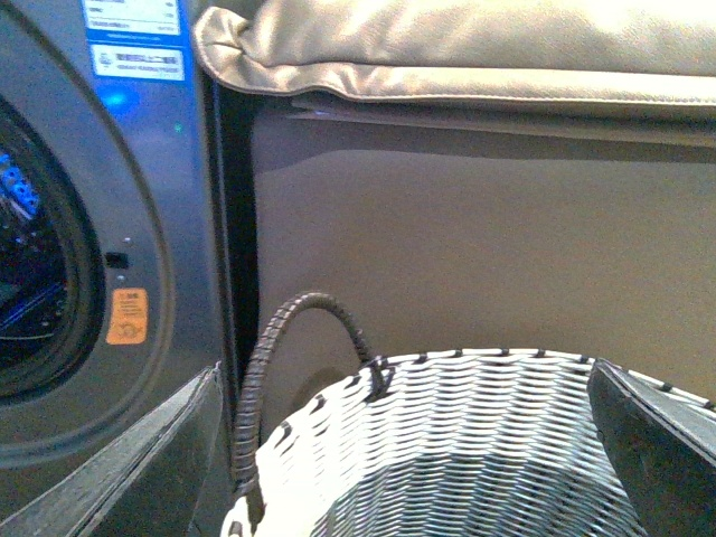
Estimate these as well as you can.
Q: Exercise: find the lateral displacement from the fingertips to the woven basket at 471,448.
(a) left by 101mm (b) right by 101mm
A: (b) right by 101mm
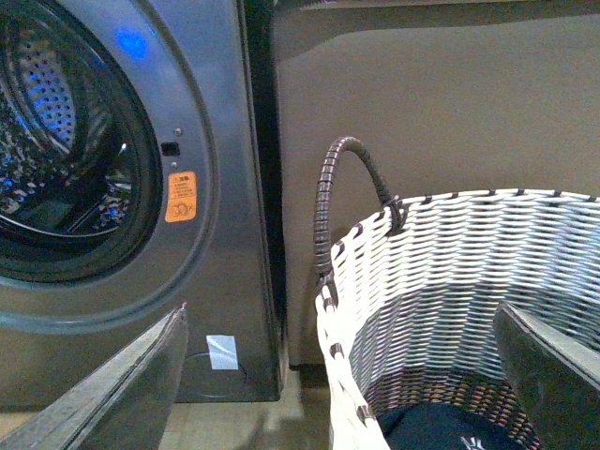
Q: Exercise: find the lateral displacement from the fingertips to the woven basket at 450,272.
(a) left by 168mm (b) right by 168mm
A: (b) right by 168mm
